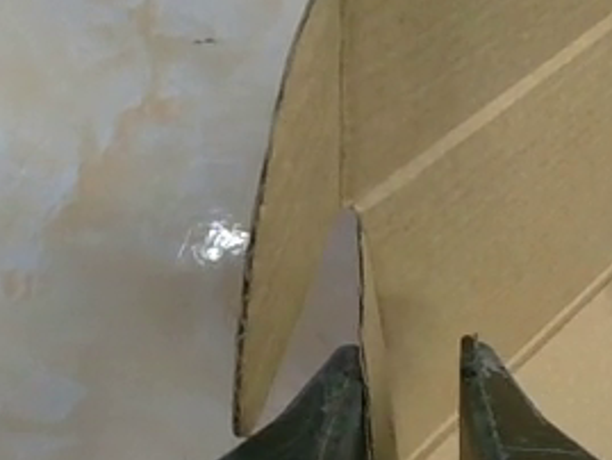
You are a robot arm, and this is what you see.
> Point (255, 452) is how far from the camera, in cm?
Approx. 9.8 cm
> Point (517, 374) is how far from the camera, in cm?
Approx. 25.9 cm
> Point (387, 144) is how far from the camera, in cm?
Approx. 12.1 cm
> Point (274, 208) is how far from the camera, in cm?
Approx. 10.8 cm
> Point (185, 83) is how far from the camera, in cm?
Approx. 26.8 cm
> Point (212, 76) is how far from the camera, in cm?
Approx. 27.1 cm
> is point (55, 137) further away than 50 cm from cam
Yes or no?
No
